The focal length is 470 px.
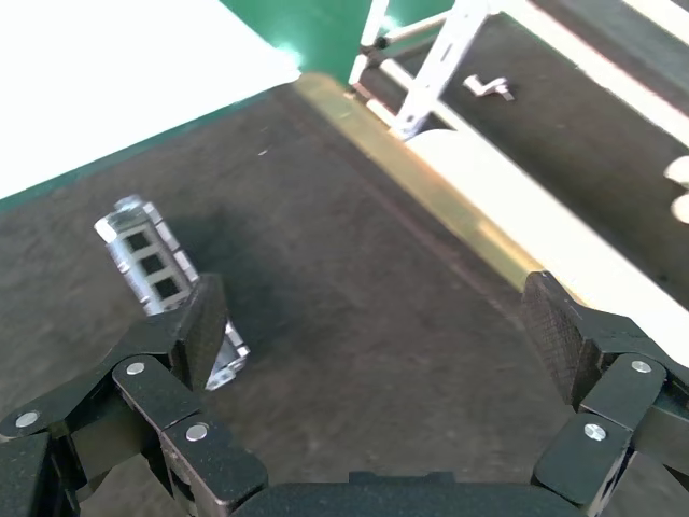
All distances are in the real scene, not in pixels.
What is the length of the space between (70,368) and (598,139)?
1.450 m

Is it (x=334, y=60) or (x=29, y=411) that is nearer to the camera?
(x=29, y=411)

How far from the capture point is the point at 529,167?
46.88 inches

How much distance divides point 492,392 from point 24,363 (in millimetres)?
289

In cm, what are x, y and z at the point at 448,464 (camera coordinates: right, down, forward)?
(6.4, 12.7, 28.6)

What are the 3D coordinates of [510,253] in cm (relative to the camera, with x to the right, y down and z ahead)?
(14.1, -0.4, 39.5)

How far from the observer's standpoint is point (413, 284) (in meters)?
0.357

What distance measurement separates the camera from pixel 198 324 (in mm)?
129

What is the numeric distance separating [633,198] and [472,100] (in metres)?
0.501

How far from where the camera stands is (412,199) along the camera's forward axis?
0.398 m

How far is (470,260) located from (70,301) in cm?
28.8

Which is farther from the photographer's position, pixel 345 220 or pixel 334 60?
pixel 334 60

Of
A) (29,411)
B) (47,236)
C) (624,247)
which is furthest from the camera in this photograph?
(624,247)

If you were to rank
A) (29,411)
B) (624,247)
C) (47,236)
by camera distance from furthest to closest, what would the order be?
(624,247)
(47,236)
(29,411)

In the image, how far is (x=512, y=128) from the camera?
49.67 inches

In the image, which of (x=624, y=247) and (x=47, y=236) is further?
(x=624, y=247)

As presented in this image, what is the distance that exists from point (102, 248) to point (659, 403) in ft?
1.014

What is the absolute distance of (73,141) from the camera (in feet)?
1.230

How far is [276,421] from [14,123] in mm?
309

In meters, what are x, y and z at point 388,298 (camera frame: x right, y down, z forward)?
(0.032, 0.030, 0.344)

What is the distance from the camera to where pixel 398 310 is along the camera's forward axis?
342 mm

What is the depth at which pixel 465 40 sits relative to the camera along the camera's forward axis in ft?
1.577

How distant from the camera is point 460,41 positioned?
1.571 ft
